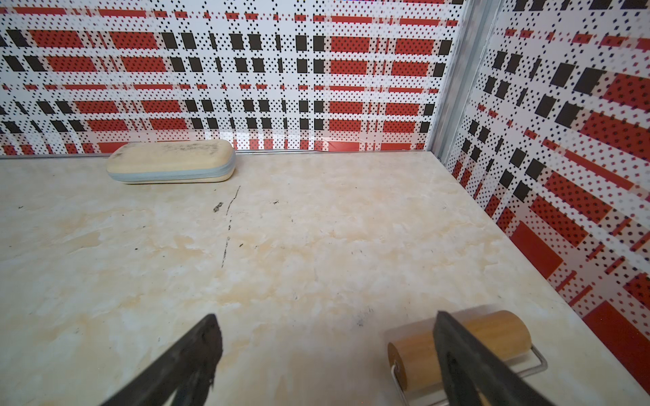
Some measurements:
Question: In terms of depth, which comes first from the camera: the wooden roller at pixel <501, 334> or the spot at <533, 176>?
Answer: The wooden roller at pixel <501, 334> is closer to the camera.

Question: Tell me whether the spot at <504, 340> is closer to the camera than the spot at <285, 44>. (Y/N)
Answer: Y

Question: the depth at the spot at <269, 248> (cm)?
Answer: Estimated at 26.5 cm.

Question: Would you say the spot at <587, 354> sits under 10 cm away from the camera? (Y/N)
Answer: N

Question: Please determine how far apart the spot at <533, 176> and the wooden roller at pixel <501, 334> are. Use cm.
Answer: Approximately 24.0 cm.

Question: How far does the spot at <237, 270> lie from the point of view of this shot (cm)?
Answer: Looks like 24.1 cm.

